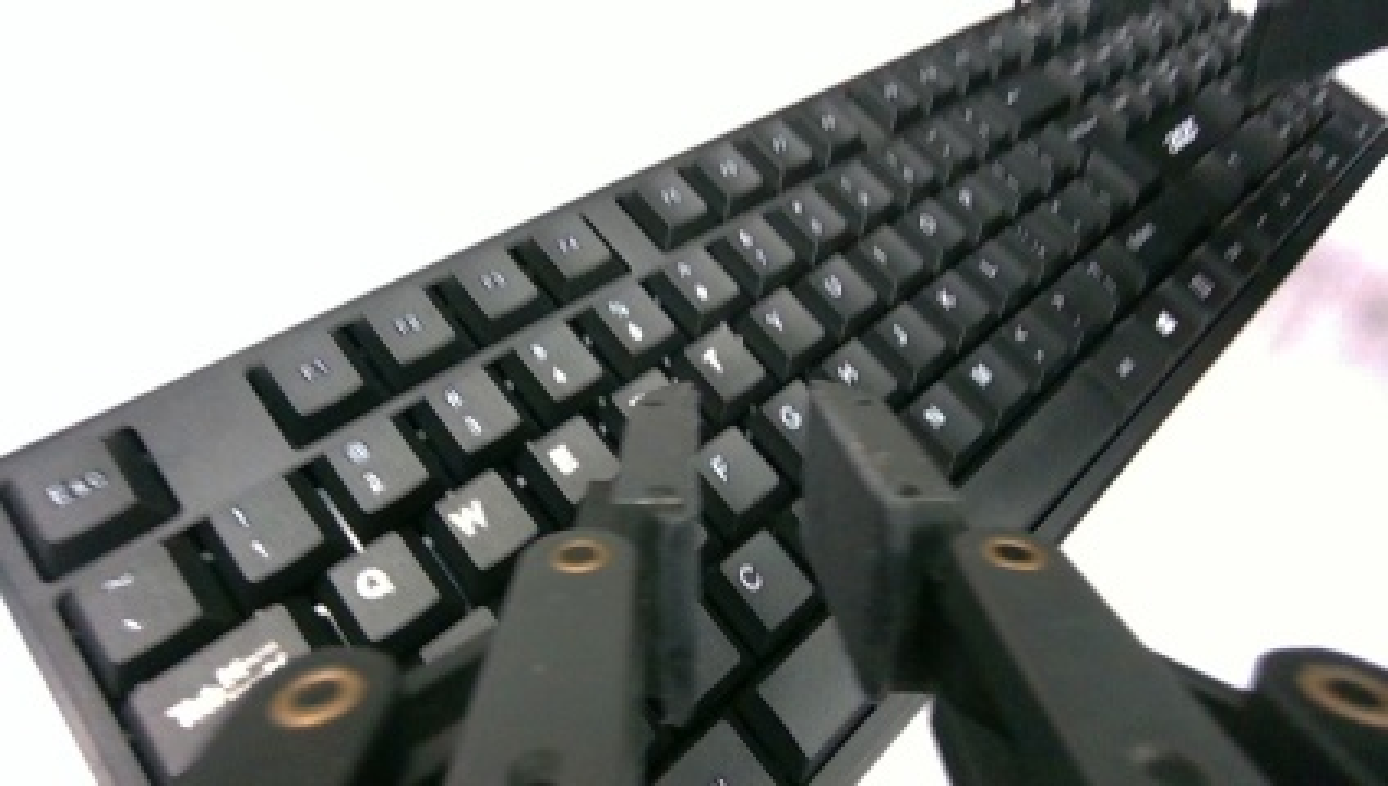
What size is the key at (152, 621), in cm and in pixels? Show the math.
Physical size ≈ 1.9 cm
Edge pixels: (113, 557), (176, 660)
Size in pixels = √((176 - 113)² + (660 - 557)²) = 121 px
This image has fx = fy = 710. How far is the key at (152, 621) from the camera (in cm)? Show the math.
Distance = focal length · physical size / size in pixels = 710 · 1.9 / 121 = 11.1 cm
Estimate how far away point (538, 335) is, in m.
0.142
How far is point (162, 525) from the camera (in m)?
0.115
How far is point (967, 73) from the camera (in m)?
0.221
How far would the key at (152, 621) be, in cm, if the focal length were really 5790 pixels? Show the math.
Distance = focal length · physical size / size in pixels = 5790 · 1.9 / 121 = 90.9 cm
